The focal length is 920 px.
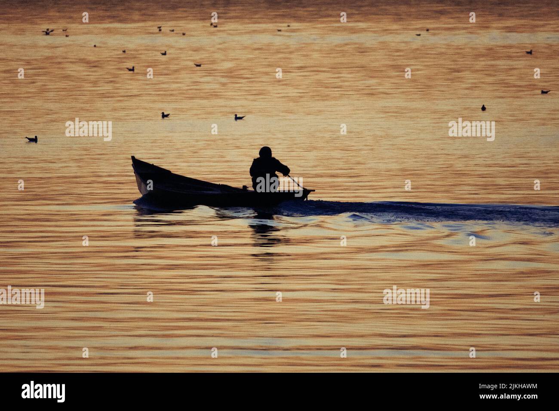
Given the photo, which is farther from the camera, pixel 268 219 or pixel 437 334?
pixel 268 219

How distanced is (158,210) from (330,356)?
11.9 m

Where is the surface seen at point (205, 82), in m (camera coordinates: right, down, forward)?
(-5.01, -8.37, 62.62)

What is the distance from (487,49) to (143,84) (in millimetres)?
28588

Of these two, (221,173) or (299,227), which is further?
(221,173)

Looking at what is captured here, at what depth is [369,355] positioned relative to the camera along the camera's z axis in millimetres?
11797

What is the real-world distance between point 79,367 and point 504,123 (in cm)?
3259

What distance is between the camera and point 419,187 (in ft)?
86.8

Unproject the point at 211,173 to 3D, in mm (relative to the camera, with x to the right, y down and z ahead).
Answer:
(-2212, -1054, 29906)

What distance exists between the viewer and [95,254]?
1806 centimetres

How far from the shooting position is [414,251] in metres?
17.7

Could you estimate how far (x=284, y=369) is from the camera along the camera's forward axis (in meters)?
11.3

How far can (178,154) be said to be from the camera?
34656 millimetres

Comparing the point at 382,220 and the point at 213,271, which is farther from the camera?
the point at 382,220

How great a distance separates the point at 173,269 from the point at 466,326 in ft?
19.2

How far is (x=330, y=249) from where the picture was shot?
18062 mm

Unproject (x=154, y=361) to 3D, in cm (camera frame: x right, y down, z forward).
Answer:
(-158, 197, 1162)

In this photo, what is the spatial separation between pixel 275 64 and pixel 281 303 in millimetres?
59782

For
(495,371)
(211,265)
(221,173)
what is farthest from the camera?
(221,173)

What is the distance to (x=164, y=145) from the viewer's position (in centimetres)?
3738

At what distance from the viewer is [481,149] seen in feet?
116

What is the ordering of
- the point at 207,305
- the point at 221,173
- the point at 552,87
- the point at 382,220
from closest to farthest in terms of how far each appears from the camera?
the point at 207,305
the point at 382,220
the point at 221,173
the point at 552,87
